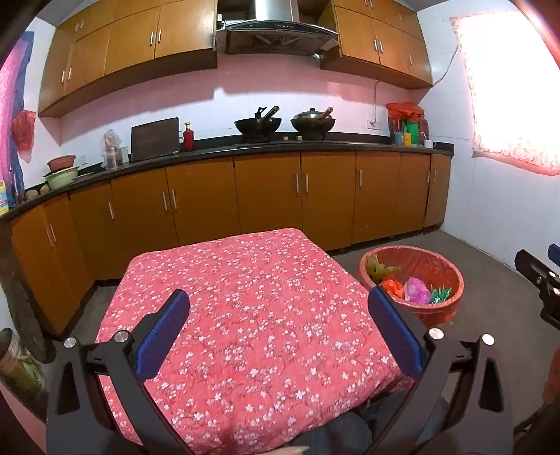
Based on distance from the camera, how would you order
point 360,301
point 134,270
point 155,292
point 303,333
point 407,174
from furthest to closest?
point 407,174 > point 134,270 > point 155,292 > point 360,301 > point 303,333

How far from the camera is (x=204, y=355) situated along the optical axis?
27.2 centimetres

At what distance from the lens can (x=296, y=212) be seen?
130.4cm

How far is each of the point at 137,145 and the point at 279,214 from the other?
124.7 centimetres

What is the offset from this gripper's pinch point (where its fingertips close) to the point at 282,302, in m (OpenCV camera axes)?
(0.006, 0.107, 0.260)

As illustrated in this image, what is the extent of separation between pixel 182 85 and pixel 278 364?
6.105ft

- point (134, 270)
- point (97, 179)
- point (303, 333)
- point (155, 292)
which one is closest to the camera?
point (303, 333)

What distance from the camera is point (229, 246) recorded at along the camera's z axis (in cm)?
61.8

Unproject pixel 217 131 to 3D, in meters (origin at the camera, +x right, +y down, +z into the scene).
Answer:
(-0.490, -0.752, 1.522)

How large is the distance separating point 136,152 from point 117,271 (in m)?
0.906

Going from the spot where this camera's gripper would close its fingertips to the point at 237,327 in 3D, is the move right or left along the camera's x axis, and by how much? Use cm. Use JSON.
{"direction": "left", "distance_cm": 7.1}

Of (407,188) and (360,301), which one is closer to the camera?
(360,301)

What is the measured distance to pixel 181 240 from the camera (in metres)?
1.182

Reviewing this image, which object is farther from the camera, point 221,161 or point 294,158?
point 294,158

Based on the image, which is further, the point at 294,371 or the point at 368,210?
the point at 368,210

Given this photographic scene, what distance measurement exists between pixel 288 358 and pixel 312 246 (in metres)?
0.362

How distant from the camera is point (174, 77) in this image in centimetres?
127.0

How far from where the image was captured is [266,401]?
0.204 metres

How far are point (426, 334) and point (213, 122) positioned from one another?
1.765 m

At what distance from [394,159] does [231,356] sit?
5.114 ft

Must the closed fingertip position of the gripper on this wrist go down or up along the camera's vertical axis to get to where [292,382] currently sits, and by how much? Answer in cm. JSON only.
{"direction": "down", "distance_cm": 16.9}

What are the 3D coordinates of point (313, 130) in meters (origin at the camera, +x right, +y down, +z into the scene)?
(0.235, -0.675, 1.376)

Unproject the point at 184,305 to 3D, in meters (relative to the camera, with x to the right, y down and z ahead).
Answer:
(-0.051, 0.042, 0.103)

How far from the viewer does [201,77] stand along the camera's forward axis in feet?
4.362

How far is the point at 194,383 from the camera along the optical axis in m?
0.222

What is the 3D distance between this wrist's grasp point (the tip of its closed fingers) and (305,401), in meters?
0.198

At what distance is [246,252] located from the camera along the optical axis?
0.584 m
